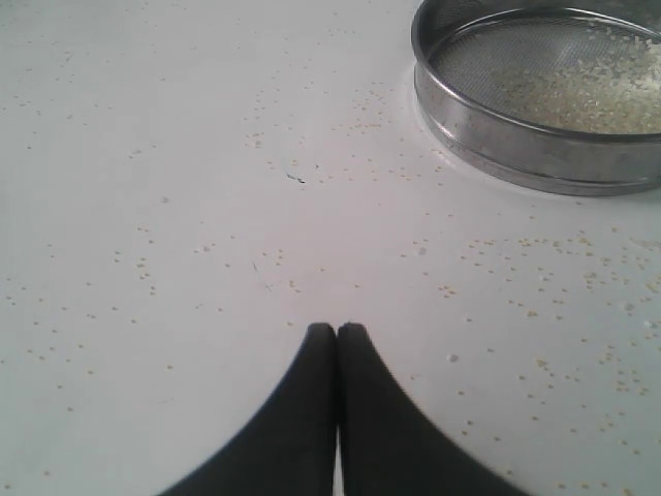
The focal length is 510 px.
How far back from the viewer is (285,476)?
0.062 meters

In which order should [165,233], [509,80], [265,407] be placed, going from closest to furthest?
1. [265,407]
2. [165,233]
3. [509,80]

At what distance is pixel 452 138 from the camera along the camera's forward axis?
0.313 meters

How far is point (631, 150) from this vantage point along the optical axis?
0.256m

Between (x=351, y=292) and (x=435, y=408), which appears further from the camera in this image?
(x=351, y=292)

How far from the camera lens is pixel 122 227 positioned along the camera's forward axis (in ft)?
0.996

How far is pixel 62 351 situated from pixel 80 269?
50 millimetres

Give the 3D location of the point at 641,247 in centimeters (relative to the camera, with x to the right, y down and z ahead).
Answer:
(16.4, 1.2, 26.8)

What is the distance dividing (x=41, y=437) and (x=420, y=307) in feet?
0.597

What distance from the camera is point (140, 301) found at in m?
0.269

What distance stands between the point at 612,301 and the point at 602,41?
22.5cm

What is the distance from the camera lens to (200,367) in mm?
242

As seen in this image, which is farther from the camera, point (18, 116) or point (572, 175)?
point (18, 116)

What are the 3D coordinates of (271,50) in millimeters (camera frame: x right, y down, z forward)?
(-48, -144, 420)

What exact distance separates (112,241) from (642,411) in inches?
10.98

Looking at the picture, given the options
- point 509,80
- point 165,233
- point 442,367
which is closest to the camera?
point 442,367

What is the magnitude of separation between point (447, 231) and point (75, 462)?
0.210 metres

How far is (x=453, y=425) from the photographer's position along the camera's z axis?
21.6 centimetres

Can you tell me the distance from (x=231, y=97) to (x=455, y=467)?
353 millimetres

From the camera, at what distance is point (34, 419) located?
0.760 ft

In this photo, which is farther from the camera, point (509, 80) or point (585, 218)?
point (509, 80)

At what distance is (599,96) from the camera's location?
13.26 inches

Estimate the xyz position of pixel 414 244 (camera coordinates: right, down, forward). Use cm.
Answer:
(4.7, 1.1, 28.0)
